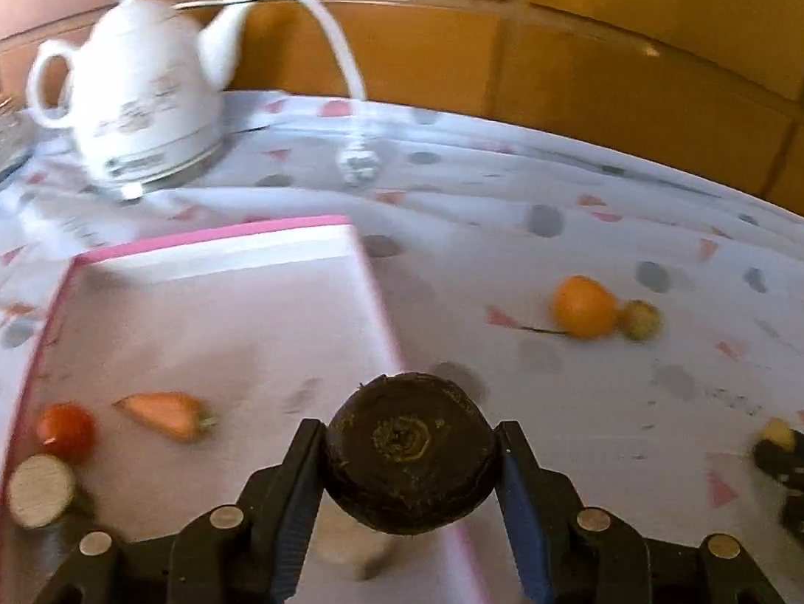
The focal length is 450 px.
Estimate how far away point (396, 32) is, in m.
0.398
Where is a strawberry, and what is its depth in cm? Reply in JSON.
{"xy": [164, 413], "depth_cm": 17.5}
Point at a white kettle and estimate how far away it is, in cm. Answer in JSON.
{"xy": [146, 96], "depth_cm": 28.9}
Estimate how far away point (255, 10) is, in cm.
38.3
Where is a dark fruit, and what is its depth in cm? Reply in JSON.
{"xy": [411, 464], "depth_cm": 9.7}
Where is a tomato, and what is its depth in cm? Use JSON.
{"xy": [66, 429], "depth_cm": 15.6}
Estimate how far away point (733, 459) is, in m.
0.207
